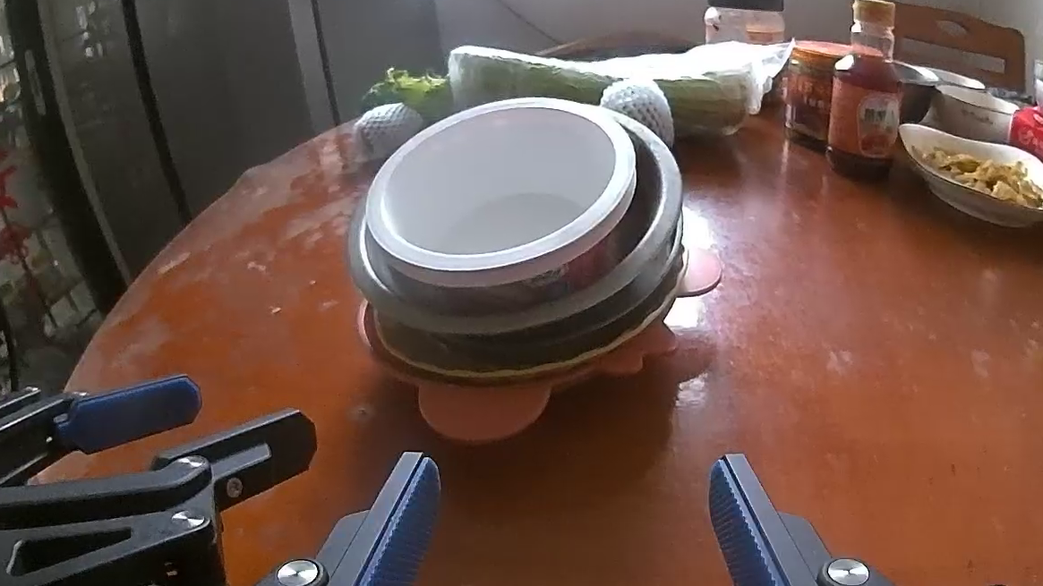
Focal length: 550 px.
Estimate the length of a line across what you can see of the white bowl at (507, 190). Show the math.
True size ≈ 10.5 cm
Edge pixels: (366, 218), (635, 168)
Apparent size = √((635 − 366)² + (218 − 168)²) = 274 px
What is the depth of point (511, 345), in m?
0.193
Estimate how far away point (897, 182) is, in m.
0.407
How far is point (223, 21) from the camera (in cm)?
77.9
